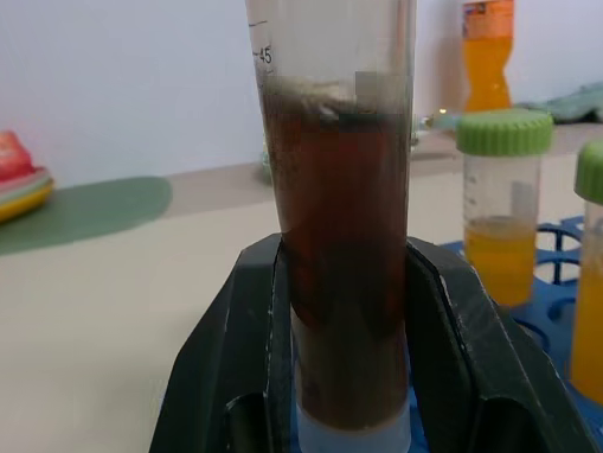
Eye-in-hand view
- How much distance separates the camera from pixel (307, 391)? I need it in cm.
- 9.8 centimetres from the camera.
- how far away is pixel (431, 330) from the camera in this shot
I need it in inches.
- Depth: 2.9 inches.
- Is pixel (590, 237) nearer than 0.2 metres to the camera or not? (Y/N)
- Y
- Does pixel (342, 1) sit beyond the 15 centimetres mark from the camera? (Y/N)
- N
